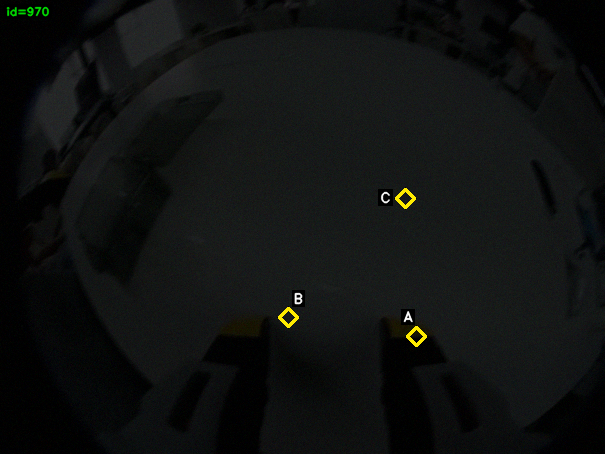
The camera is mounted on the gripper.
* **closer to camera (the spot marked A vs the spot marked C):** the spot marked A
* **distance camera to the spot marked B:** 122 mm
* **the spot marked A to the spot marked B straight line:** 81 mm
